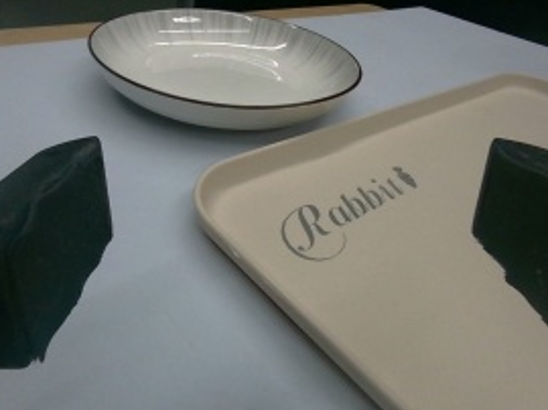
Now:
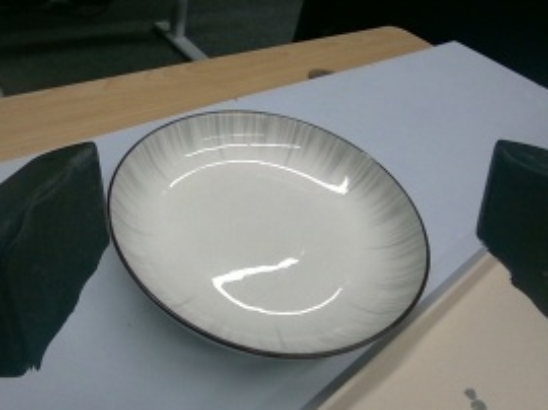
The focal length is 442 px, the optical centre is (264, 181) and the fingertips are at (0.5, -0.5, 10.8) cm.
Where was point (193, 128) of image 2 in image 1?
[167, 17]
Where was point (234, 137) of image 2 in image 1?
[205, 29]
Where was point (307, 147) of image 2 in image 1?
[274, 40]
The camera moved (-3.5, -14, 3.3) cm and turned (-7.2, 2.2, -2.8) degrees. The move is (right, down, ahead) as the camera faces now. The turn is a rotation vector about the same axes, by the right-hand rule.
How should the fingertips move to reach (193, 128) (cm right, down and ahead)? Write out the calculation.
Match in image 1: (167, 17)
Lens distortion: small
With the camera's turn undone = (167, 17) rotated by (7.2, -2.2, 2.8) degrees = (153, -57)
Shift in y = -57 - 128 = -185 px
Pixels from centre = -57 - 181 = -238 px
Depth = (focal length * move down - pixels from centre * move ahead) / shift = (442 * (-14) - (-238) * 3.3) / (-185) = (-6188 - (-785.4)) / (-185) = -5402.6 / (-185) = 29.2 cm
Right of the camera = (x - centre x) * depth / focal length = (193 - 264) * 29.2 / 442 = -4.7 cm
Down from the camera = (y - centre y) * depth / focal length = (128 - 181) * 29.2 / 442 = -3.5 cm
From the fingertips = (right, down, depth) - fingertips = (-4.7, -3.5, 29.2) - (0.5, -0.5, 10.8) = (-5.2, -3.0, 18.4) cm
Between the fingers? no
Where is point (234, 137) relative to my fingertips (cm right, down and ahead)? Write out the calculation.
Match in image 1: (205, 29)
Lens distortion: small
With the camera's turn undone = (205, 29) rotated by (7.2, -2.2, 2.8) degrees = (193, -41)
Shift in y = -41 - 137 = -178 px
Pixels from centre = -41 - 181 = -222 px
Depth = (focal length * move down - pixels from centre * move ahead) / shift = (442 * (-14) - (-222) * 3.3) / (-178) = (-6188 - (-732.6)) / (-178) = -5455.4 / (-178) = 30.6 cm
Right of the camera = (x - centre x) * depth / focal length = (234 - 264) * 30.6 / 442 = -2.1 cm
Down from the camera = (y - centre y) * depth / focal length = (137 - 181) * 30.6 / 442 = -3.0 cm
From the fingertips = (right, down, depth) - fingertips = (-2.1, -3.0, 30.6) - (0.5, -0.5, 10.8) = (-2.6, -2.5, 19.8) cm
Between the fingers? no
